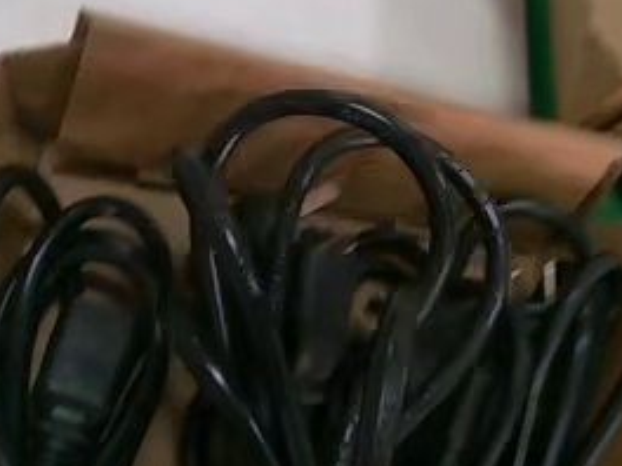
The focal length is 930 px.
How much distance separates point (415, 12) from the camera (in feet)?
1.162

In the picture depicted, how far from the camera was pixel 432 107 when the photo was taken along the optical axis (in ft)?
0.901

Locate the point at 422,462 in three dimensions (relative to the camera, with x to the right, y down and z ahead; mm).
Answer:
(31, 64, 260)

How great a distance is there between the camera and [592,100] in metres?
0.317

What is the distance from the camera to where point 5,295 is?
9.25 inches

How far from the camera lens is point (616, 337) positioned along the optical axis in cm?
29.4

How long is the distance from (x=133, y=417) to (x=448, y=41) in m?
0.195

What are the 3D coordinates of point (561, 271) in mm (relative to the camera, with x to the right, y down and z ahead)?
(80, 12, 302)

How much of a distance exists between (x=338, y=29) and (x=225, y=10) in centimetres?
4.3

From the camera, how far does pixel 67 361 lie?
0.786ft

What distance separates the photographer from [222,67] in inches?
9.80

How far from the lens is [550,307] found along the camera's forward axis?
28.0cm

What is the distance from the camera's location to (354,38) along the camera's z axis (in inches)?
13.46

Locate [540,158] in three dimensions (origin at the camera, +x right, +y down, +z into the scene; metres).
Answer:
(0.072, -0.024, 0.298)

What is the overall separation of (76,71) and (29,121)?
2.4cm
